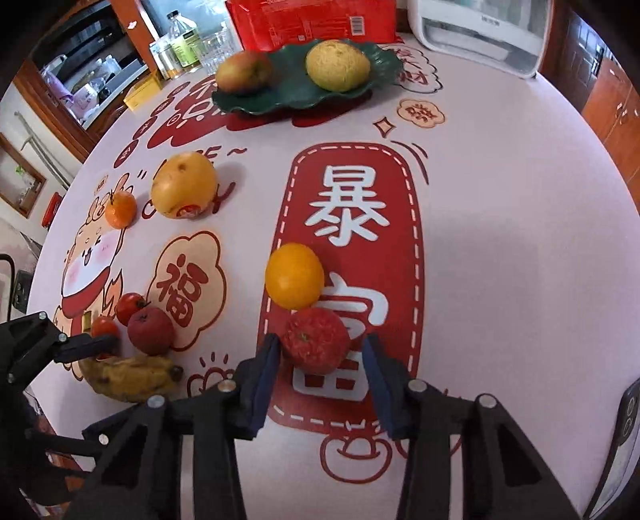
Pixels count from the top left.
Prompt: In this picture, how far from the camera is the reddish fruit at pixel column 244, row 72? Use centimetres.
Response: 19.4 cm

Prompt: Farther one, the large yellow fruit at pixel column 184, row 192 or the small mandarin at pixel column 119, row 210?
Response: the small mandarin

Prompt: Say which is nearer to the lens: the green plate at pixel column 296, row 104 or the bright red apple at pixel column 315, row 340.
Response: the bright red apple

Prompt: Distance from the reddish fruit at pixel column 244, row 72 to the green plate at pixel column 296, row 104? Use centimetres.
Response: 9.9 cm

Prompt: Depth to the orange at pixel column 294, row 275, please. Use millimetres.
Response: 119 mm

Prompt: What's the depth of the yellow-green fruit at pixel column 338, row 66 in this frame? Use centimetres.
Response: 17.0 cm

